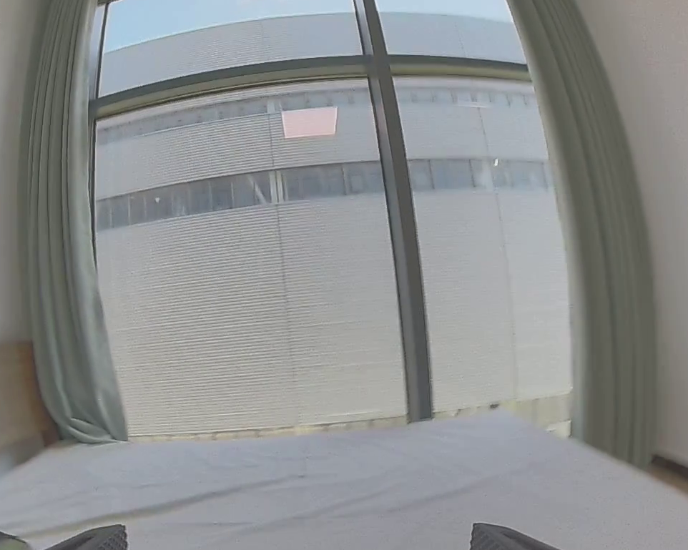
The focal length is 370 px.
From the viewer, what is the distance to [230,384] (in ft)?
4.89

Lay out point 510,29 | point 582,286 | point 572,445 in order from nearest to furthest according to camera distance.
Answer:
point 572,445, point 582,286, point 510,29

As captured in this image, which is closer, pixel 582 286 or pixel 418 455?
pixel 418 455

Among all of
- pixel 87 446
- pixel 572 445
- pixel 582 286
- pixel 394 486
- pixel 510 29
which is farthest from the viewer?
pixel 510 29

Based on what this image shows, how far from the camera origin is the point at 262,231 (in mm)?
1603

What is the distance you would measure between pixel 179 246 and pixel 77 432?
0.92m

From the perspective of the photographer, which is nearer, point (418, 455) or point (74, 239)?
point (418, 455)

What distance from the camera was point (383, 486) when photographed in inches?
32.59

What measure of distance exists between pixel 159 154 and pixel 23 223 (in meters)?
0.70

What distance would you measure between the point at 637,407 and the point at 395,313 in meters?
1.22

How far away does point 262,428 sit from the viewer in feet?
4.85

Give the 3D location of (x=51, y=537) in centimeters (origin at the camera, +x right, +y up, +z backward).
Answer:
(-64.2, -55.8, -52.7)

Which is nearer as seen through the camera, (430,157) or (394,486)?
(394,486)

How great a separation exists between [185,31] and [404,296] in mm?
1789

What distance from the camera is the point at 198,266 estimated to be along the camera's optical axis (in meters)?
1.55

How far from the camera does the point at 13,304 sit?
3.990 feet

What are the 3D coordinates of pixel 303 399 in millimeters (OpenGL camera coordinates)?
(-169, -529, -1517)

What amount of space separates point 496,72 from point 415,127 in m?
0.60

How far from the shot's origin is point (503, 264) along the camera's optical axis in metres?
1.60

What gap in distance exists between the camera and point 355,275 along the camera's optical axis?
161.8cm

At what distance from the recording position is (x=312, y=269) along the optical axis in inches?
63.03

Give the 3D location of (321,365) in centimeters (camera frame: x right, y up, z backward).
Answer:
(-9.4, -38.1, -154.6)

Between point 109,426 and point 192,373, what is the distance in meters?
0.45
